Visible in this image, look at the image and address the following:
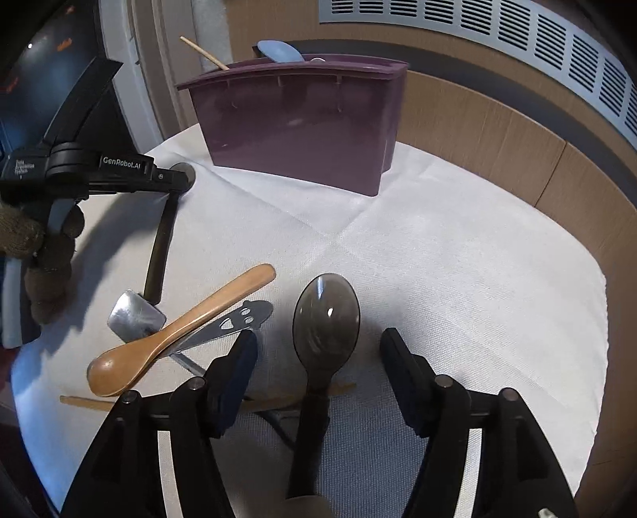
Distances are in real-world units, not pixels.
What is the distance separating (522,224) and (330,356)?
0.703 feet

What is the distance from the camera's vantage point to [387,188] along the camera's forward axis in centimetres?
19.4

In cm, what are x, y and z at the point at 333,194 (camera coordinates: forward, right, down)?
(19.1, 1.3, -6.1)

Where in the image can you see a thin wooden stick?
(84, 403)

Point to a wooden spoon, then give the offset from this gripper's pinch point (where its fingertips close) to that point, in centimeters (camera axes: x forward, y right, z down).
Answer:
(179, 331), offset (-0.9, -7.9, -0.2)

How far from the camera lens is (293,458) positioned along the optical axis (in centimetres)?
8.6

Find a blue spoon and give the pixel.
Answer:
[281,52]

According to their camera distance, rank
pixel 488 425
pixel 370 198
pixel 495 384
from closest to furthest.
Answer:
pixel 488 425 → pixel 495 384 → pixel 370 198

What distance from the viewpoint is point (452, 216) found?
6.83 inches

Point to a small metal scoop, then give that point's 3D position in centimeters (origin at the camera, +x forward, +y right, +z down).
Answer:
(135,317), at (12.3, -11.5, 3.0)

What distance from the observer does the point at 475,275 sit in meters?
0.141

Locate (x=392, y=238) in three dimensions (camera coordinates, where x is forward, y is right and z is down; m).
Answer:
(0.162, 0.051, -0.022)

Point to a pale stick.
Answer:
(205,54)

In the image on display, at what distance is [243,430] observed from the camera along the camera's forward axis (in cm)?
9.6

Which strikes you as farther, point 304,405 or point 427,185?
point 427,185

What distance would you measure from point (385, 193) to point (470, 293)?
105 millimetres

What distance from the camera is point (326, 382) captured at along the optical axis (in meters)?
0.108

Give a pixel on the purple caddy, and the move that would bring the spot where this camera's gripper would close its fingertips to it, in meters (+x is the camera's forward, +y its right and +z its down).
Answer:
[303, 128], offset (0.030, -0.011, -0.142)

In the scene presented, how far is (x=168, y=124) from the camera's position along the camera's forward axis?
13.83 inches

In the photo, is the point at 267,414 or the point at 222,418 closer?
the point at 222,418

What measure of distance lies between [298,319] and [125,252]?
17.0 cm

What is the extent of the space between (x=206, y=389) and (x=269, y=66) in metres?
0.181

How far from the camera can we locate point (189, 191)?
0.684 ft
